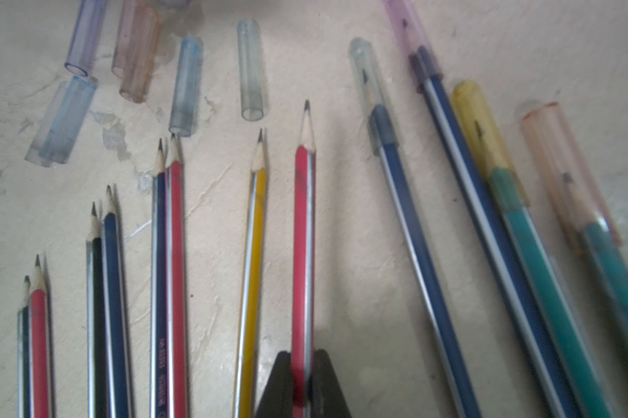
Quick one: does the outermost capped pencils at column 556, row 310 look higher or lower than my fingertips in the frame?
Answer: higher
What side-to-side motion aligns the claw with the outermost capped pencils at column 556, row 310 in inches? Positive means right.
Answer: 3.1
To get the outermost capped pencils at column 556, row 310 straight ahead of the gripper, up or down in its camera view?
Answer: up
